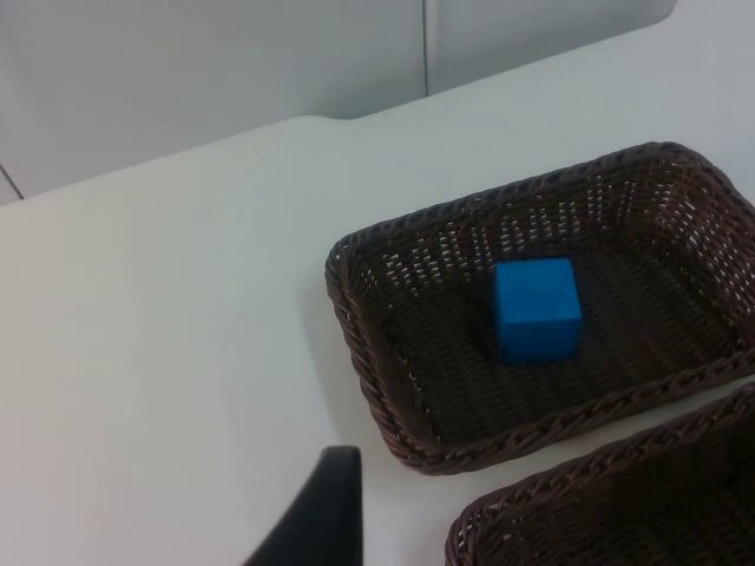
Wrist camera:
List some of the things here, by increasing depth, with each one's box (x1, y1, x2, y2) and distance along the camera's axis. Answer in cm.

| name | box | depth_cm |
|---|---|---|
| blue cube | [495, 258, 582, 363] | 46.3 |
| brown wicker basket | [326, 144, 755, 474] | 55.4 |

